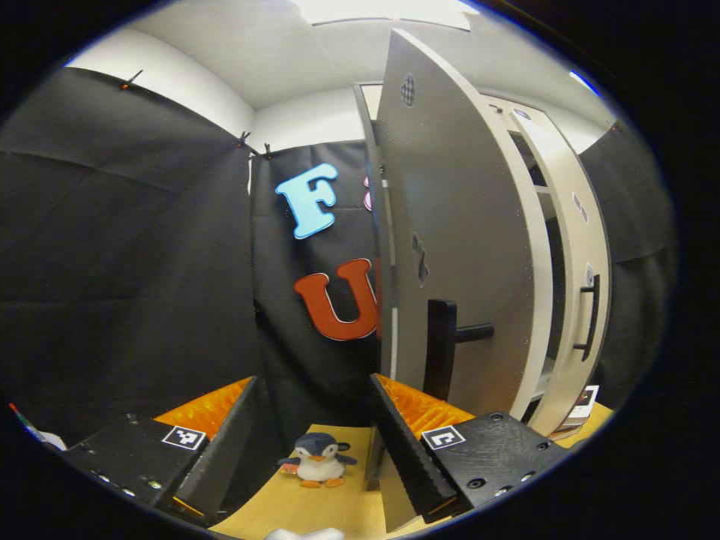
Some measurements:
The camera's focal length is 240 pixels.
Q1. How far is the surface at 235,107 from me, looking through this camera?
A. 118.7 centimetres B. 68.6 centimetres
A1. A

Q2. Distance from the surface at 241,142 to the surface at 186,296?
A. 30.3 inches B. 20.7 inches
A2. A

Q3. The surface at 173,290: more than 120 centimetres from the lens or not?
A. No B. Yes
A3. A

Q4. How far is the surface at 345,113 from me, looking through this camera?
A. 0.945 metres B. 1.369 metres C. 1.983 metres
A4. B

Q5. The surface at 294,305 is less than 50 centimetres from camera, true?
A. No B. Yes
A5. A

